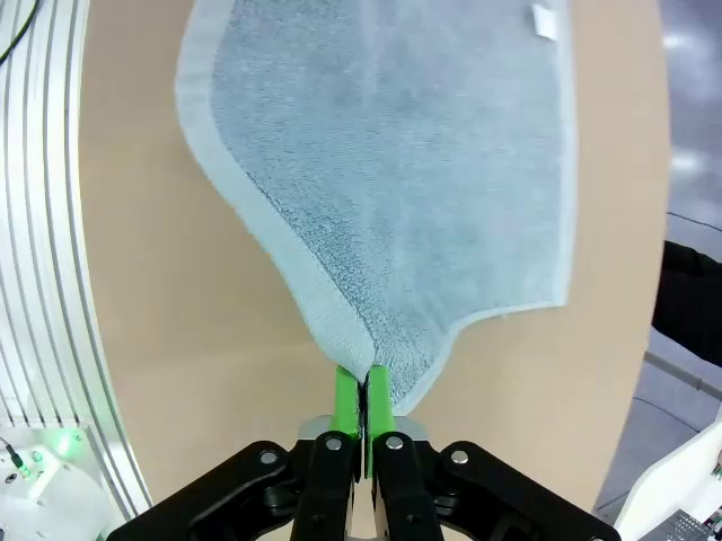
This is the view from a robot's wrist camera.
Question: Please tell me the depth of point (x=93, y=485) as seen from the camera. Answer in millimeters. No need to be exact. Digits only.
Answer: 415

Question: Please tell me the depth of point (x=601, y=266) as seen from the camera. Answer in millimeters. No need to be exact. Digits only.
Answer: 378

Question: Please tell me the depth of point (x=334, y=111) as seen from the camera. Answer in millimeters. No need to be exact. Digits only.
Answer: 235

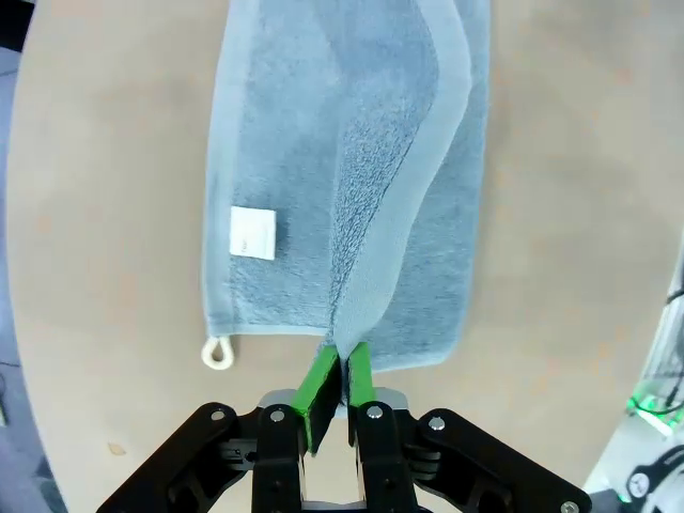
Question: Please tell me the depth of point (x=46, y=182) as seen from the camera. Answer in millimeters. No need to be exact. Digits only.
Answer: 229

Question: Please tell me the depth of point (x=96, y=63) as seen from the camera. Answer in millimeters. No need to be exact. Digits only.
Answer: 210

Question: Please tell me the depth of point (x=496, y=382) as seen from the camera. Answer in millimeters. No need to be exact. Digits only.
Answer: 286

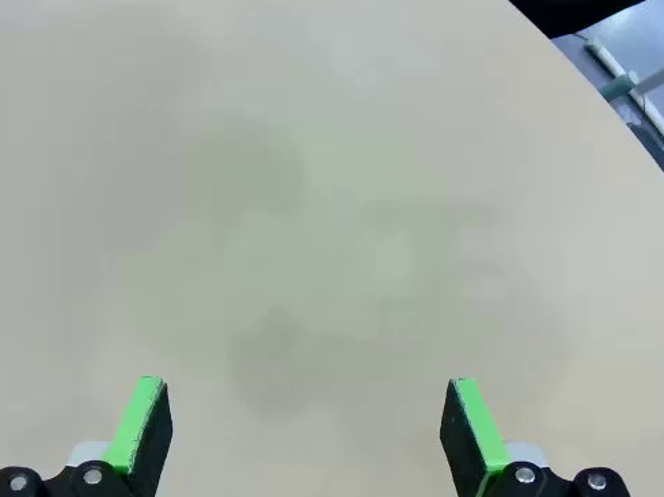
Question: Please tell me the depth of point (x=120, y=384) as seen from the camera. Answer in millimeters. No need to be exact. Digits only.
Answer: 235

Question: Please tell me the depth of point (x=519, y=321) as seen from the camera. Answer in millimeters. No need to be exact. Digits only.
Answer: 296

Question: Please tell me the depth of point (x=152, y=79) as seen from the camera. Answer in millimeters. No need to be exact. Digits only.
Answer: 259

